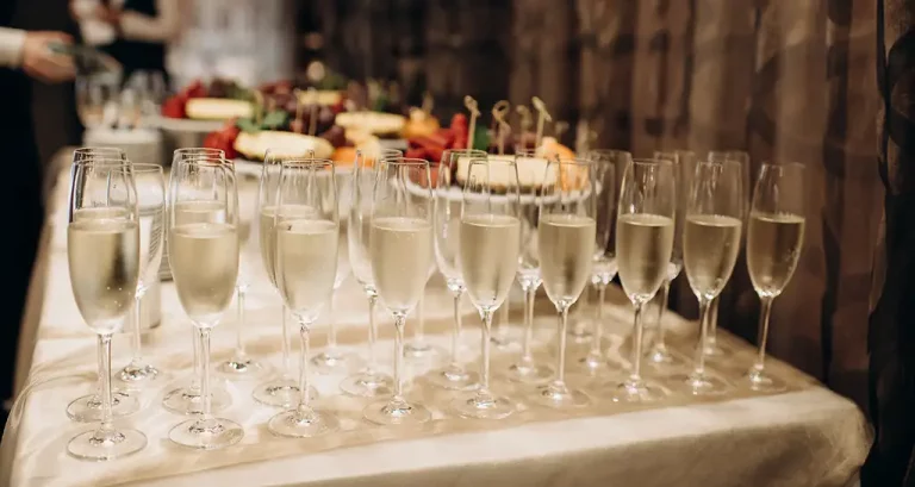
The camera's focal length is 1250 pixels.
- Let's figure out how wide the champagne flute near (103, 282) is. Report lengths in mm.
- ~48 millimeters
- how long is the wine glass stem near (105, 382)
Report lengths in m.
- ~0.077 meters
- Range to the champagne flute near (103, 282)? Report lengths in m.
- ~0.927 meters
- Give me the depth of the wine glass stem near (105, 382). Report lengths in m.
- ~0.940 meters
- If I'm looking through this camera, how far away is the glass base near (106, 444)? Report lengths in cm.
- ~93.2 centimeters
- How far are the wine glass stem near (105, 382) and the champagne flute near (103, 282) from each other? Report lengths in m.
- ~0.076 meters
